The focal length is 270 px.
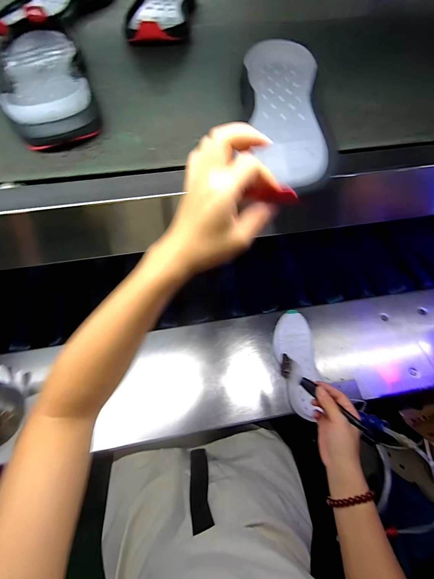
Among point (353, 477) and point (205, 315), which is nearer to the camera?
point (353, 477)

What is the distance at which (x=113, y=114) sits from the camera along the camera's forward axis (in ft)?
1.295

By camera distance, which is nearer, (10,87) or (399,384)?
(10,87)

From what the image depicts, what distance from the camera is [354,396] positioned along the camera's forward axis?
0.583 meters

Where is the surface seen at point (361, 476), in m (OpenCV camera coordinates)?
(0.192, 0.247, 0.357)

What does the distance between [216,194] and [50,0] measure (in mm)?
708

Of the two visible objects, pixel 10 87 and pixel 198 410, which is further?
pixel 198 410

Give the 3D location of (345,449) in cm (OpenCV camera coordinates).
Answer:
(17.6, 21.9, 36.9)

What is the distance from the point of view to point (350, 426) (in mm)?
382

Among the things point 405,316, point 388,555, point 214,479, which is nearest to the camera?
point 388,555

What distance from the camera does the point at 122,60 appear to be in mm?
501

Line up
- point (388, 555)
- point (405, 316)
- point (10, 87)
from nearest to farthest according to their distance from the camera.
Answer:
point (388, 555) < point (10, 87) < point (405, 316)

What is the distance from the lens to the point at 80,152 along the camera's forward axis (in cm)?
35.0

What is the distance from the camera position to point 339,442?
37.5 centimetres

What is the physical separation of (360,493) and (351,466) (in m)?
0.029

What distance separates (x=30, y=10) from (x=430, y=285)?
106.5 cm

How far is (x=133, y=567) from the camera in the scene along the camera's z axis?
0.411 m

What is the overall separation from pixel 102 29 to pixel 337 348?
0.834m

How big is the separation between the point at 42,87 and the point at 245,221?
37.2 centimetres

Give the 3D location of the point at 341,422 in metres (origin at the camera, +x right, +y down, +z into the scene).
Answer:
(0.177, 0.189, 0.383)

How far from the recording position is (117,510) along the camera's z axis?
1.629ft

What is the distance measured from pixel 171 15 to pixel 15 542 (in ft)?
2.614

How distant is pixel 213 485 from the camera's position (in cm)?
42.5
